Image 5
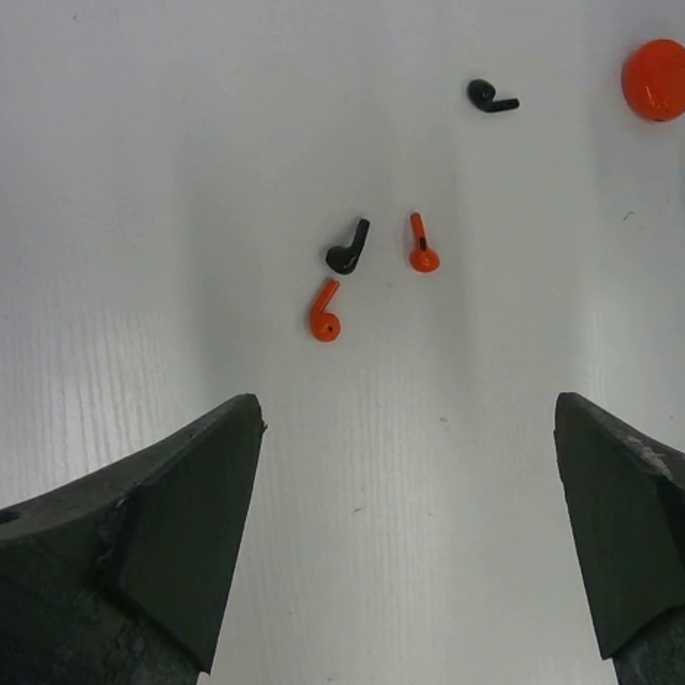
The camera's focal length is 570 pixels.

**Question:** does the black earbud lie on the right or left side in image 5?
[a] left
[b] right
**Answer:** b

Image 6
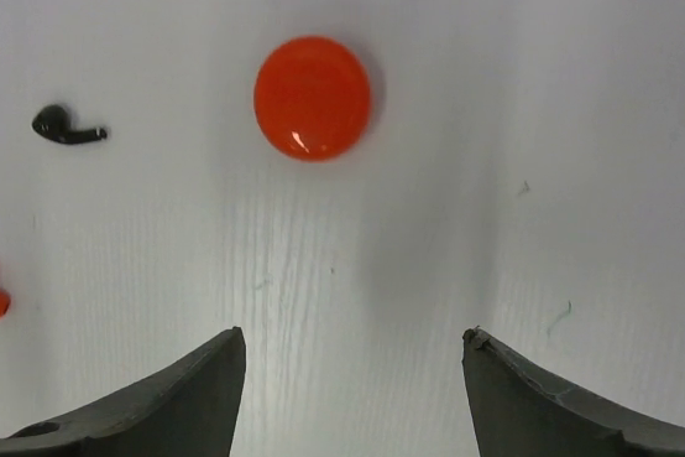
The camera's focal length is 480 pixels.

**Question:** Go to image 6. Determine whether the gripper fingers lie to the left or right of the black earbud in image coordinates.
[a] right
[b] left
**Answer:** a

